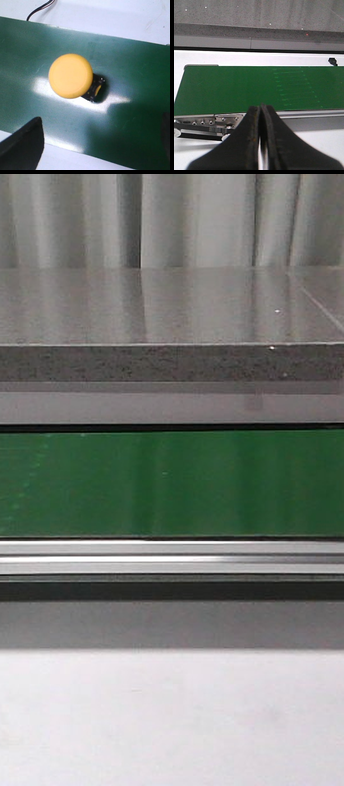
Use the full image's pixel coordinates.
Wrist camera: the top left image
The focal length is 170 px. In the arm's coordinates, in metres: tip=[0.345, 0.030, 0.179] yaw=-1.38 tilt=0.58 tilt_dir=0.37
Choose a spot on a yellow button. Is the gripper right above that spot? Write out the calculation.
Yellow button: at (70, 75)
Where the gripper would land: (113, 124)
Offset right in the picture ~ -0.029 m
Offset up in the picture ~ 0.041 m
Picture right, in the arm's axes = (cos(yaw), sin(yaw)) = (cos(-1.38), sin(-1.38)) = (0.190, -0.982)
Picture up, in the arm's axes = (-sin(yaw), cos(yaw)) = (0.982, 0.190)
Move = offset right * picture right + offset up * picture up = -0.029 * (0.190, -0.982) + 0.041 * (0.982, 0.190) = (0.035, 0.036) m
Target = tip + move = (0.345, 0.030) + (0.035, 0.036) = (0.380, 0.066) m
Length of the move = sqrt(0.035**2 + 0.036**2) = 0.050 m
Lined up (within 0.02 m)? 0.050 >= 0.02, so no
